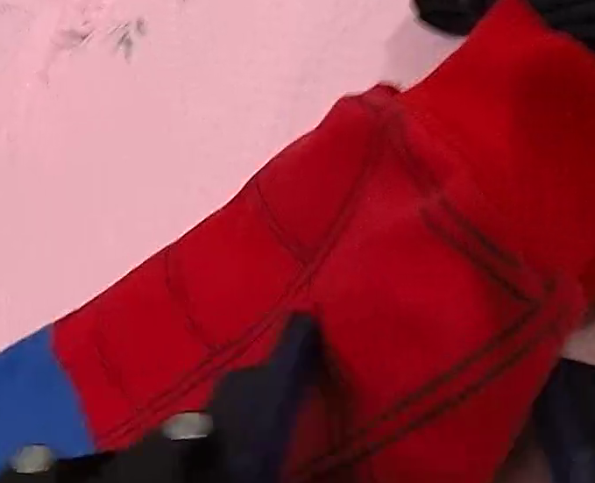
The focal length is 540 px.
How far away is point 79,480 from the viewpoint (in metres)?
0.08

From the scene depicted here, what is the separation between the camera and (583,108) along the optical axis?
9.3cm

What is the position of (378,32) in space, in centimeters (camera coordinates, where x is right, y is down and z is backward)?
(3.0, -8.2, -19.9)

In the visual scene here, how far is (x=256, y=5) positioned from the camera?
260mm

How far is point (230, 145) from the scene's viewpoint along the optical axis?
0.23 m

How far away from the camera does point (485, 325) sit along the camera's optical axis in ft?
0.29

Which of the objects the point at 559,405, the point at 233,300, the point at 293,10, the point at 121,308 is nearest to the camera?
the point at 559,405

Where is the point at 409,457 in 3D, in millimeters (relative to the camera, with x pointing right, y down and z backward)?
(19, 41, -95)

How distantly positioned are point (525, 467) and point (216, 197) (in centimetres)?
15.5

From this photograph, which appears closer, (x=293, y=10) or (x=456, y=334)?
(x=456, y=334)

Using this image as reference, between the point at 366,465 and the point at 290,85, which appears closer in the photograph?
the point at 366,465

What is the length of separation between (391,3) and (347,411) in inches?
6.47

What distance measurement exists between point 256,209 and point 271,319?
34 millimetres

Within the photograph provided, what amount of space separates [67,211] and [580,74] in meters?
0.29

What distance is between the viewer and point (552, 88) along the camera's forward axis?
0.09m

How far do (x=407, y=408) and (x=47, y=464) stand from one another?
64 millimetres

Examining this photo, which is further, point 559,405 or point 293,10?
point 293,10

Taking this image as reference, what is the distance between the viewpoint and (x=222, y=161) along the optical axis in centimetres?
22.6

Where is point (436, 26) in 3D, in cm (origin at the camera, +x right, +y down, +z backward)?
(4.8, -7.6, -17.5)

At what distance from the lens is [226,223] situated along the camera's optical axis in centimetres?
17.4

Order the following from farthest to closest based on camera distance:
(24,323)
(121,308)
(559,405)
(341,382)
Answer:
(24,323)
(121,308)
(341,382)
(559,405)

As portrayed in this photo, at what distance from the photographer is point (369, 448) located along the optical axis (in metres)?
0.10
